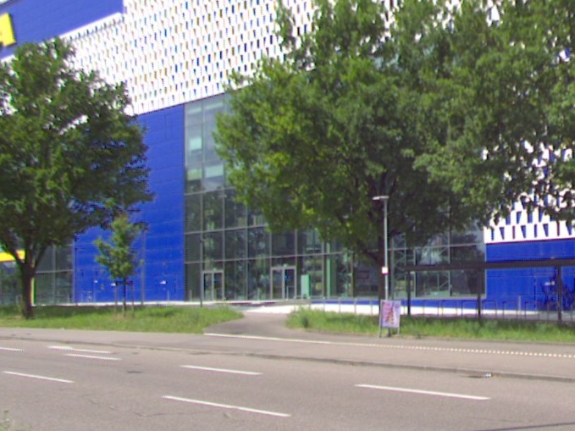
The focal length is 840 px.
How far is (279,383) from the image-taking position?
1564 cm

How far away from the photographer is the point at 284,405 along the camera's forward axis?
1196cm

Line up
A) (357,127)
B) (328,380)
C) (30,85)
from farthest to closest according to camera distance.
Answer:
(30,85) > (357,127) > (328,380)

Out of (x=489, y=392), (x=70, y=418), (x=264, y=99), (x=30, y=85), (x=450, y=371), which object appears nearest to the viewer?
(x=70, y=418)

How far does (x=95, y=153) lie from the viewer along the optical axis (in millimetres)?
54405

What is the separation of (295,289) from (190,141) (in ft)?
54.8

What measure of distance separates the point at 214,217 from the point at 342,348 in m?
58.3

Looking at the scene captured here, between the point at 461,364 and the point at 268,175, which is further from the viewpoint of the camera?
the point at 268,175

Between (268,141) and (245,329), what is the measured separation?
805 cm

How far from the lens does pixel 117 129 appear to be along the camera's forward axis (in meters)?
48.8

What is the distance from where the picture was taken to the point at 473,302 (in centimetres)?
4666

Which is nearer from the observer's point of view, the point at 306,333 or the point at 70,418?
the point at 70,418

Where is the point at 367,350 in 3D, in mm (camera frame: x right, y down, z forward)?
(2294, 3753, 24179)

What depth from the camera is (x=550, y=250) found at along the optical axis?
43.0m

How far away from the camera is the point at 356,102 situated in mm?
31377

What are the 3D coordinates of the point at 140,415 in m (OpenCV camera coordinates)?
(-1.78, 2.43, 11.01)

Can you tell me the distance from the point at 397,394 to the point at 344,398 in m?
1.01

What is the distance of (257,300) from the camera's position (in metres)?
59.7

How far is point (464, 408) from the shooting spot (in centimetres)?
1142

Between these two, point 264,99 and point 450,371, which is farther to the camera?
point 264,99

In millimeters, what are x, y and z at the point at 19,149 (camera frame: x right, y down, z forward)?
(-14400, -3424, 51296)

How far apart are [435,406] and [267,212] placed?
27.2 m

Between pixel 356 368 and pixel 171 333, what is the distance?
16.0 meters
